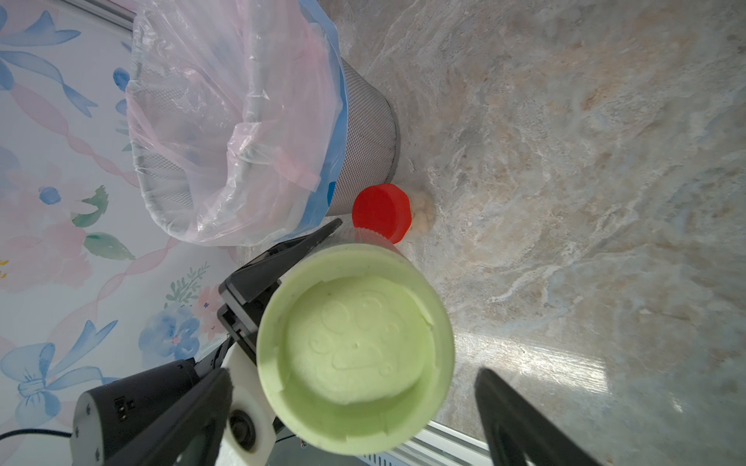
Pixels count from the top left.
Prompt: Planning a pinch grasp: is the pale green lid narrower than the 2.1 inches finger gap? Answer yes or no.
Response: no

